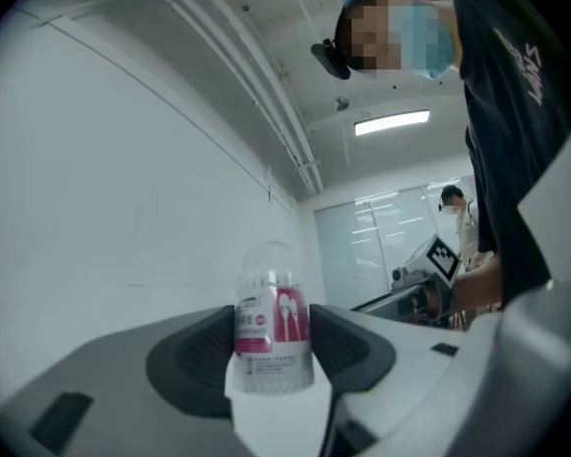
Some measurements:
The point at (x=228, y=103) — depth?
About 1400 millimetres from the camera.
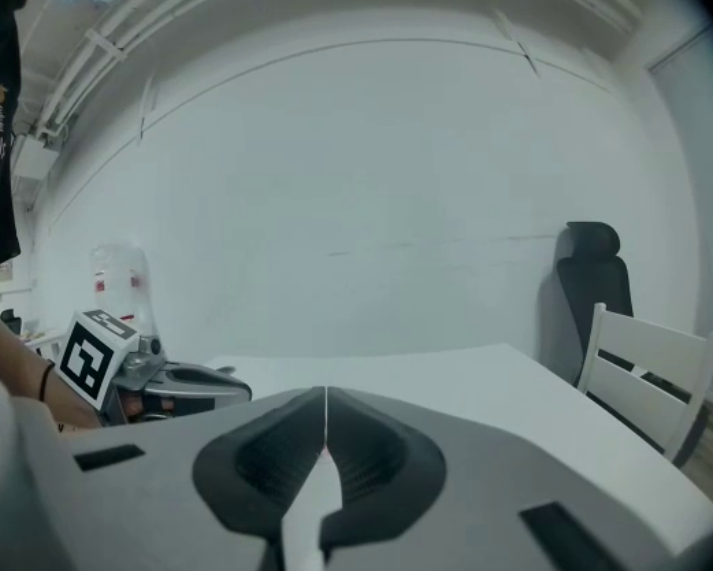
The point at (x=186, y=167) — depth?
About 784 millimetres from the camera.
